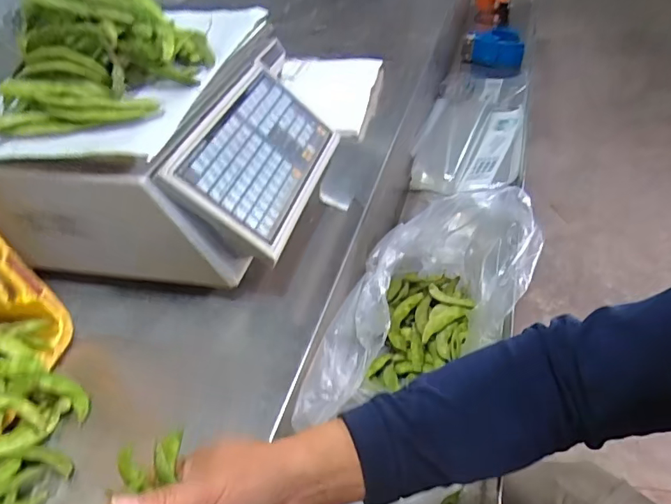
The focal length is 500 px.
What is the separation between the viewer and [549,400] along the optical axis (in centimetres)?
35.8

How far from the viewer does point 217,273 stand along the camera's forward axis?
57.4 centimetres

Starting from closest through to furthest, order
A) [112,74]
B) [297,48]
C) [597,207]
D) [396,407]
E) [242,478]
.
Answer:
1. [242,478]
2. [396,407]
3. [112,74]
4. [297,48]
5. [597,207]

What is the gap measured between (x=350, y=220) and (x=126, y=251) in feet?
1.010

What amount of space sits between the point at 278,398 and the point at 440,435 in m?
0.190

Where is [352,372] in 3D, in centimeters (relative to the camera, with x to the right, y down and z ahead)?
(2.2, 14.0, 55.6)

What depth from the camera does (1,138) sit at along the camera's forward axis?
542mm

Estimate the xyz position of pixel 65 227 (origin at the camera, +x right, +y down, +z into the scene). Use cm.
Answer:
(-30.2, -2.3, 60.0)

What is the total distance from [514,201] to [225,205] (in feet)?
1.153

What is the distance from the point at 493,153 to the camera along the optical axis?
97.0 cm

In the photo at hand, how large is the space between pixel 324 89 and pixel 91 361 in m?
0.802

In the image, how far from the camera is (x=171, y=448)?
0.341 m

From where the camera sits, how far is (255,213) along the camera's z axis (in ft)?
1.838

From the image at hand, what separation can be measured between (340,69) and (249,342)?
72.1 centimetres

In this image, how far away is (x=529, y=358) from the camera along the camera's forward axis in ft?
1.223

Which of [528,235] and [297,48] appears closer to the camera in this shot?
[528,235]

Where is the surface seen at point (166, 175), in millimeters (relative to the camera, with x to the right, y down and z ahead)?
(-162, -71, 518)

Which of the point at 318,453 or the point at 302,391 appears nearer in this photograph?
the point at 318,453

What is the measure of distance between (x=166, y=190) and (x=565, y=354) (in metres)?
0.403

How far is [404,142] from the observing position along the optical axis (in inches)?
37.34

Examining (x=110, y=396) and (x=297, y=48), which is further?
(x=297, y=48)

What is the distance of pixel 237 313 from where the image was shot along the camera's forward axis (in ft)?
1.894

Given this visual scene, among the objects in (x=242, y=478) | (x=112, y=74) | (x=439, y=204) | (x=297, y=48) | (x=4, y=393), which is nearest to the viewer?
(x=242, y=478)
